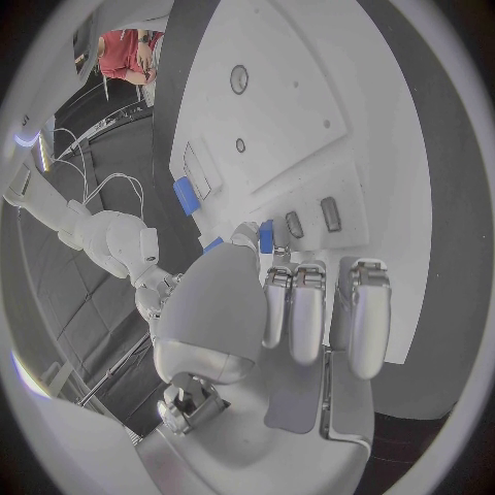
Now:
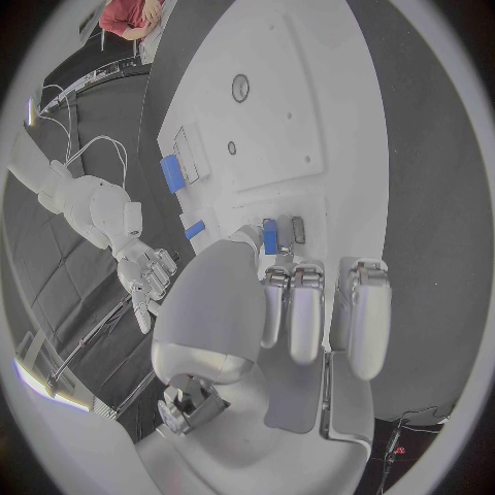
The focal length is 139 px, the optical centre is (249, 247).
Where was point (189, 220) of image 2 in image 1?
[207, 240]
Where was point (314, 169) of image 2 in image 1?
[336, 133]
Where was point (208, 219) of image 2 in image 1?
[227, 233]
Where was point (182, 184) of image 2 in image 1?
[196, 204]
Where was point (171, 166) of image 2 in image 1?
[184, 188]
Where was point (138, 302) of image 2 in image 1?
[156, 330]
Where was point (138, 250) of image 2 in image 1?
[157, 277]
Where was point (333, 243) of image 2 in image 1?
[374, 222]
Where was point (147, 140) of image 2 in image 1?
[160, 171]
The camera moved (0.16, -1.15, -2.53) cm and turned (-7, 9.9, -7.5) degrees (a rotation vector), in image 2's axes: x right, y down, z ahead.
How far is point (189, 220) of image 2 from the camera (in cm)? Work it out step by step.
Match in image 1: (207, 240)
Lens distortion: small
With the camera's turn undone = (207, 240) rotated by (7, -9.9, 7.5) degrees = (181, 214)
Parallax in x = 181 - 189 = -8 px, too small to triangulate
Depth ~ 28.4 cm
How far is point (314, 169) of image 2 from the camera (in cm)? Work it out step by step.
Match in image 1: (336, 133)
Lens distortion: too large to triangulate
Depth ~ 9.5 cm
